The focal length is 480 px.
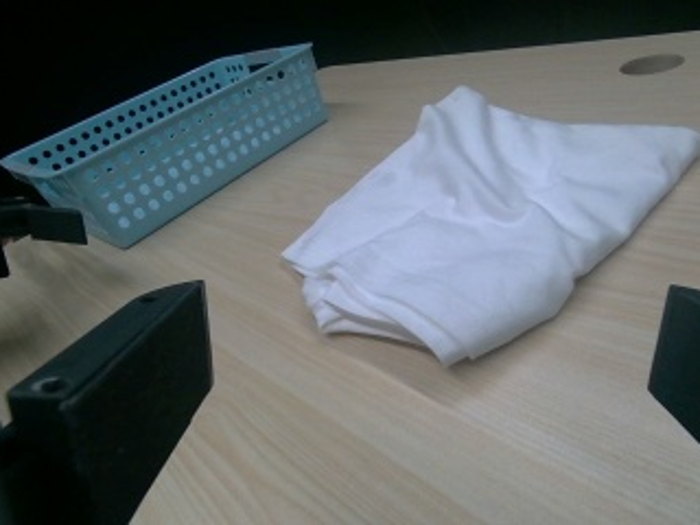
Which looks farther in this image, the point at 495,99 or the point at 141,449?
the point at 495,99

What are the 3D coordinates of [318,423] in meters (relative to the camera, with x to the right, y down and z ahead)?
(-0.013, 0.069, 0.207)

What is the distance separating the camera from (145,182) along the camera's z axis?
0.434m

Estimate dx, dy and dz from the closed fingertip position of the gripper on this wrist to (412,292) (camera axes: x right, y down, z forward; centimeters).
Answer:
(1.2, 0.7, 10.7)

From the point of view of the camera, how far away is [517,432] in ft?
0.558

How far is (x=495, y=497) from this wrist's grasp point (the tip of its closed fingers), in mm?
89

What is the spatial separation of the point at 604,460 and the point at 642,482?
0.012 m

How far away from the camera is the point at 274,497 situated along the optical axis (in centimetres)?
18.4

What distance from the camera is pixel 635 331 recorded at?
0.612ft

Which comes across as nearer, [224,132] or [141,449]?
[141,449]

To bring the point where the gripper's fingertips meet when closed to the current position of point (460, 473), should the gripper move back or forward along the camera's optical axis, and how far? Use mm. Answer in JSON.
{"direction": "forward", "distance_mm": 54}

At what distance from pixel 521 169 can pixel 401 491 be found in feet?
0.692

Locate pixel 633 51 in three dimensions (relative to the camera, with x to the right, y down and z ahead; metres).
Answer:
(0.272, -0.203, 0.436)

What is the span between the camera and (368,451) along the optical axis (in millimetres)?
186

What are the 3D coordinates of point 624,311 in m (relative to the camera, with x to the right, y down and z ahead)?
(0.118, 0.021, 0.196)

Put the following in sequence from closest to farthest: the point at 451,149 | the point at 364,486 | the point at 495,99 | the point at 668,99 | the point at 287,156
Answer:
the point at 364,486 → the point at 451,149 → the point at 668,99 → the point at 495,99 → the point at 287,156

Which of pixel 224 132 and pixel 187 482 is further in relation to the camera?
pixel 224 132

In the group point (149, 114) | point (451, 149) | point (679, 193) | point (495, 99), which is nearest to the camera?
point (679, 193)

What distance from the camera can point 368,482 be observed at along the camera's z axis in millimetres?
175

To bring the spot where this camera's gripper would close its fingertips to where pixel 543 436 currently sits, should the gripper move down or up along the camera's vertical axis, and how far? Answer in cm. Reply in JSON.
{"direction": "down", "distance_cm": 5.6}

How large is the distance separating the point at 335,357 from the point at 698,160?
0.238 meters

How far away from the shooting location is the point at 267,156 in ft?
1.692

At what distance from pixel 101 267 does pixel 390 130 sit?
0.964 feet

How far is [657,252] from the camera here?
0.710ft

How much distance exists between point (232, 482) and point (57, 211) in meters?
0.246

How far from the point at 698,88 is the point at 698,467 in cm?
31.3

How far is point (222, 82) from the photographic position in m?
0.668
